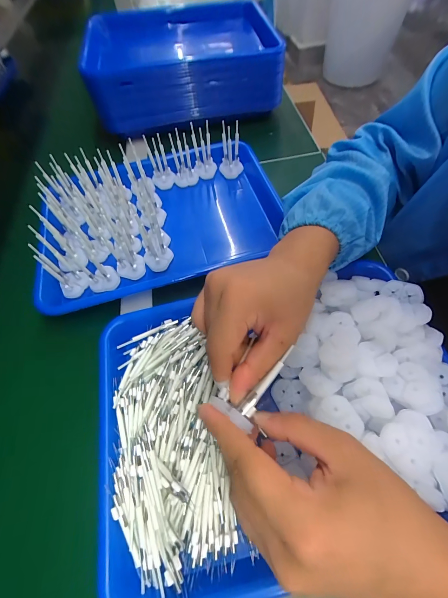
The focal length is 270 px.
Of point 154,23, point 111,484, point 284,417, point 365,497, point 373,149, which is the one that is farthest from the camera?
point 154,23

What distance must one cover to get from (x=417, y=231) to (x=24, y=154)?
89.4cm

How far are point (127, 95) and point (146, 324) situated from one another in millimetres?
390

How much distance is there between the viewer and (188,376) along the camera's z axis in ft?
0.896

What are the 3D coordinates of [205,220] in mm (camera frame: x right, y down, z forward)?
(-27, -116, 403)

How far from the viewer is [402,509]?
15.9 cm

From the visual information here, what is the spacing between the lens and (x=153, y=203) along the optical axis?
38.7cm

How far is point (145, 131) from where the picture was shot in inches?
19.96

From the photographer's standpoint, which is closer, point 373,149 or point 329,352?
point 329,352

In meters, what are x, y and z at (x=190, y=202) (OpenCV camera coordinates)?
(-0.053, -0.152, 0.431)

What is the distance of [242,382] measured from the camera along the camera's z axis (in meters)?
0.205

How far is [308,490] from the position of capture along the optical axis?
14.7 centimetres

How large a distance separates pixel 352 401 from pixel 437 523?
3.65 inches

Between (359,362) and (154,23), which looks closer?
(359,362)

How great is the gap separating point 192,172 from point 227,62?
7.48 inches

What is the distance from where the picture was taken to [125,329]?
0.302 m

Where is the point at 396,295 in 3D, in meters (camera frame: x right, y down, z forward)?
(0.179, -0.003, 0.283)

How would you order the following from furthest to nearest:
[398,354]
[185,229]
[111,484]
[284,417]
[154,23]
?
1. [154,23]
2. [185,229]
3. [398,354]
4. [111,484]
5. [284,417]

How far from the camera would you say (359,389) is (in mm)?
242

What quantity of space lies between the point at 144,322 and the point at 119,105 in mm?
386

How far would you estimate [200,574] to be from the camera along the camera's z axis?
0.672ft

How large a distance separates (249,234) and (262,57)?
30.2cm

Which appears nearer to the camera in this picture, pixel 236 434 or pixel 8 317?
pixel 236 434
